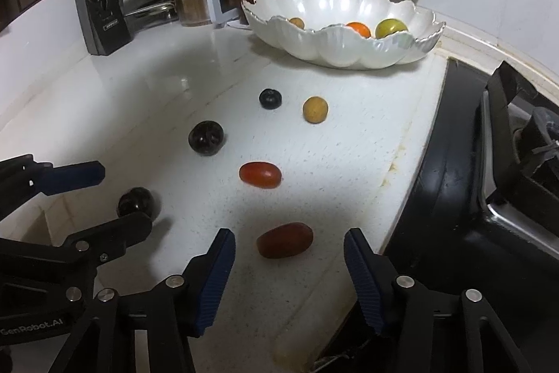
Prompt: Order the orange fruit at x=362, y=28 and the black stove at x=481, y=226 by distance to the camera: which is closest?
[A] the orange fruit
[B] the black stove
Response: [B]

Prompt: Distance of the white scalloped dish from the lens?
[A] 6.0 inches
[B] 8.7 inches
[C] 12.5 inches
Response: [B]

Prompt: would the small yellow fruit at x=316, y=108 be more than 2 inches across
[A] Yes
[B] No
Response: [B]

